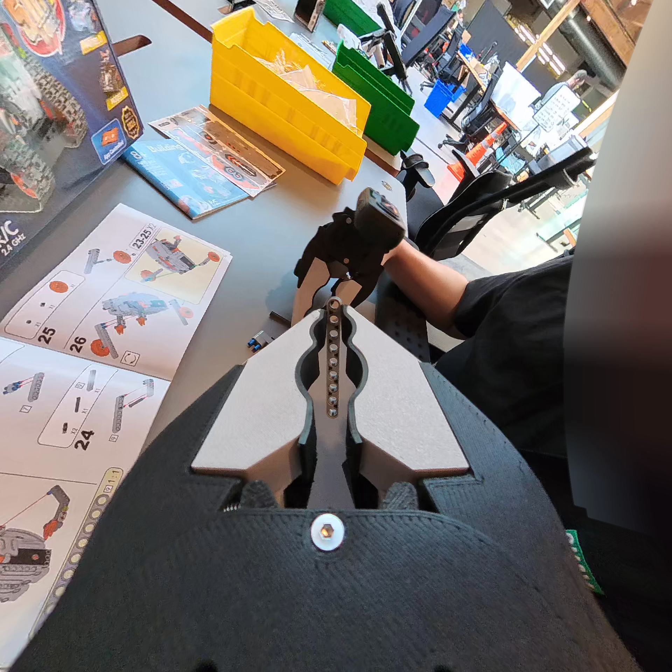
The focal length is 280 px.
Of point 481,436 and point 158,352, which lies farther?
point 158,352

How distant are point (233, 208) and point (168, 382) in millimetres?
273

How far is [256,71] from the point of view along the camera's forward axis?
447 millimetres

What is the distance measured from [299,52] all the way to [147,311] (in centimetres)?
62.6

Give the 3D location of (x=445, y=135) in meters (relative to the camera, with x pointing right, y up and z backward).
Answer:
(1.821, 3.326, -4.679)

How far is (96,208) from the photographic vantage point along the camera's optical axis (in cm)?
30.1

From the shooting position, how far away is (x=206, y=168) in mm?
413

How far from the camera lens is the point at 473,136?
3.882m

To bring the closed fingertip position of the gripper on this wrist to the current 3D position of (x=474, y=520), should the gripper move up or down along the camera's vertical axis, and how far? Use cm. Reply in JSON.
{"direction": "down", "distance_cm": 5.0}

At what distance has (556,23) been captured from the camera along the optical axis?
459.2 cm

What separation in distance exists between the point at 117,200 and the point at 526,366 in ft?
1.597

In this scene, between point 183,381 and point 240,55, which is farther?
point 240,55

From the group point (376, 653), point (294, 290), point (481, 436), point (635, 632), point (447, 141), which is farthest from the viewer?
point (447, 141)

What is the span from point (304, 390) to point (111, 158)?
0.385 meters

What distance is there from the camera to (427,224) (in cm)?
117.3

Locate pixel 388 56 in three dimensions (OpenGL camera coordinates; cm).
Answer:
(25.4, 135.5, -136.7)

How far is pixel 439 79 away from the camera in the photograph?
4.735 metres

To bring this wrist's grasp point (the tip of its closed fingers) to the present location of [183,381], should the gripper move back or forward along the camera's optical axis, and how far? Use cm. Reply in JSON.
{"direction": "forward", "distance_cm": 11.1}

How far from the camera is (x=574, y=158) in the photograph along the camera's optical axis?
0.830 metres

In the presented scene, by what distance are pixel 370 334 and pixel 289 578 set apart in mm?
80

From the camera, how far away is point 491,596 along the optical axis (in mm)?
43

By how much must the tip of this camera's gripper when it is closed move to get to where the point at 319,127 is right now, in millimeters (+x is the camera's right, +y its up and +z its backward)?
(-30, 356, -348)

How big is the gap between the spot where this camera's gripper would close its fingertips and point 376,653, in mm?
128

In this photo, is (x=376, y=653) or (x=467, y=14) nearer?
(x=376, y=653)

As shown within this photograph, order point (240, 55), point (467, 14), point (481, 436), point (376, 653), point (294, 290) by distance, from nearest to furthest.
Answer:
point (376, 653) < point (481, 436) < point (294, 290) < point (240, 55) < point (467, 14)

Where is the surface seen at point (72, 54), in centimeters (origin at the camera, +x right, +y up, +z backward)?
(-23.2, 24.8, -24.8)
